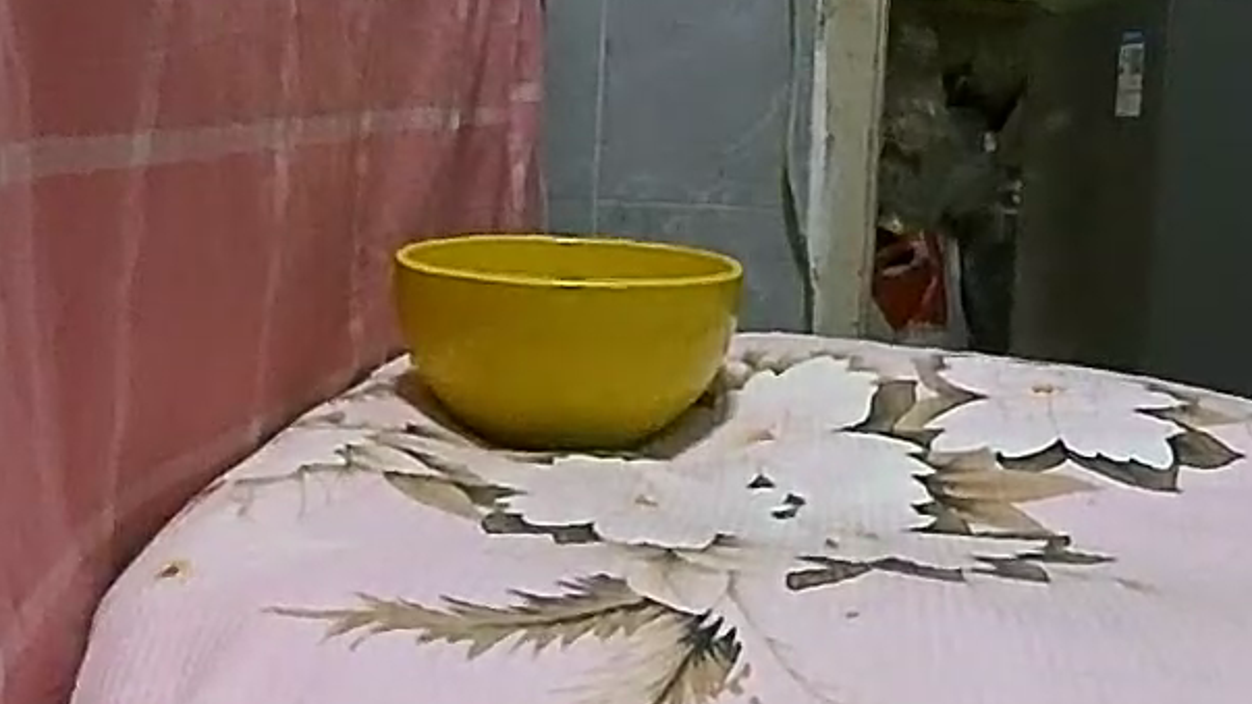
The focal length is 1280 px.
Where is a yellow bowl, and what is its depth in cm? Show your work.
Pixel: (557, 343)
Edges: (405, 341), (727, 341)
Size in the image = 727 - 405 = 322 px
Real size ≈ 12.0 cm
Depth = focal length · real size / size in the image = 1280 · 12.0 / 322 = 47.7 cm
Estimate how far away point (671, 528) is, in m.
0.376
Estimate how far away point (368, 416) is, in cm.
44.1
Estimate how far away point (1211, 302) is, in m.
1.296
